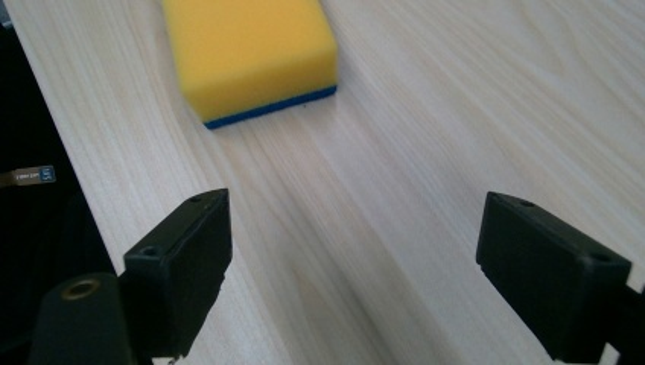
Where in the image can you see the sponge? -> x=247, y=52
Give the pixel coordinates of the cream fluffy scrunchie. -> not visible
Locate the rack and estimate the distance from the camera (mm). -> can't see any rack
